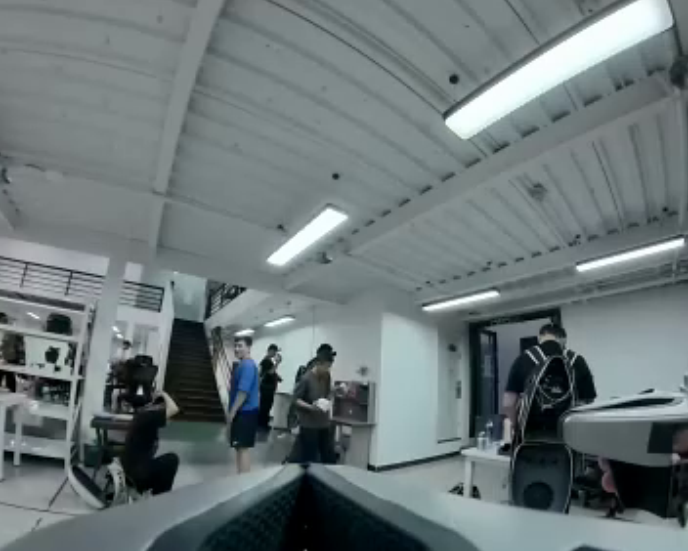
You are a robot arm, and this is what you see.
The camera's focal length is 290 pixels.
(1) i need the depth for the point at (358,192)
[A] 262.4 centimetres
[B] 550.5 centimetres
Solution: [A]
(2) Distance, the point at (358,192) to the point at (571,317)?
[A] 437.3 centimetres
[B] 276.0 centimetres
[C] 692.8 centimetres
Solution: [A]
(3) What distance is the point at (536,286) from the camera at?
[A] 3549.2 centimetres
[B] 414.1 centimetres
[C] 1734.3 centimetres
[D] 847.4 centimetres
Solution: [B]
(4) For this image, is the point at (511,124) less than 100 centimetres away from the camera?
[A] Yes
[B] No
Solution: [B]
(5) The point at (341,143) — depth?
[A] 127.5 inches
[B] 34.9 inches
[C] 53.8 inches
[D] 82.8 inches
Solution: [D]
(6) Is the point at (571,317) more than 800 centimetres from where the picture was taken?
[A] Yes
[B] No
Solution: [B]
